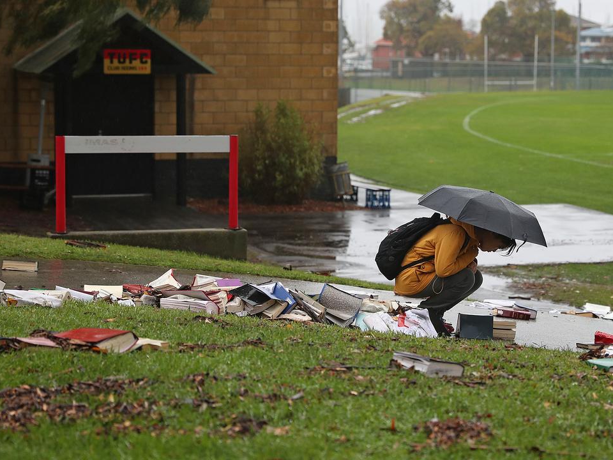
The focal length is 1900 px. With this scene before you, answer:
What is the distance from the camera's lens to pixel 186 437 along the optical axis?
889 cm

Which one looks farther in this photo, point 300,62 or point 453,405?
point 300,62

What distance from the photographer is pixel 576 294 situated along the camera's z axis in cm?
2429

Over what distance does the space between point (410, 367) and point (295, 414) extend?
2.17m

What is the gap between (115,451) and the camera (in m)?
8.56

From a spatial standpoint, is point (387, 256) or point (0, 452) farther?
point (387, 256)

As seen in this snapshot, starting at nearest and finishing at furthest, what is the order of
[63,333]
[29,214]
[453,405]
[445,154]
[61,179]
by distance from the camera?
[453,405] → [63,333] → [61,179] → [29,214] → [445,154]

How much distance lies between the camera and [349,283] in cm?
2325

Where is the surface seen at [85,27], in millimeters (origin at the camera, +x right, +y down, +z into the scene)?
(-3828, -3506, 33006)

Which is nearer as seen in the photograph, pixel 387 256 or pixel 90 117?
pixel 387 256

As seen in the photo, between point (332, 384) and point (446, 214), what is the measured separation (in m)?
4.60

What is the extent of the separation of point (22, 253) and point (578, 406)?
1330cm

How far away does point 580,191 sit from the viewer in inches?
2079

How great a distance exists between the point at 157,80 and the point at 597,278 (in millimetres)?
16166

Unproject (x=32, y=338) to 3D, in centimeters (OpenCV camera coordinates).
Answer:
(-178, 70, 1239)

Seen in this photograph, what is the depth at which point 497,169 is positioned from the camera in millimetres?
65546

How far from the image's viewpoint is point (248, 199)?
4268cm

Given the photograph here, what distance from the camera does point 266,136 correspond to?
41.0m

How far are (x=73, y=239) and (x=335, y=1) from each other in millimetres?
17599

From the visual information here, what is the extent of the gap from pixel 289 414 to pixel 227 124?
1277 inches

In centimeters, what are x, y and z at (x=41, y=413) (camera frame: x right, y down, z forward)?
(-132, 91, 947)

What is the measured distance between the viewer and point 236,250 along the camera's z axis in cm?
2684

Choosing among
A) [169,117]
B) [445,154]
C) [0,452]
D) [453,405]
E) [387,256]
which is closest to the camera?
[0,452]
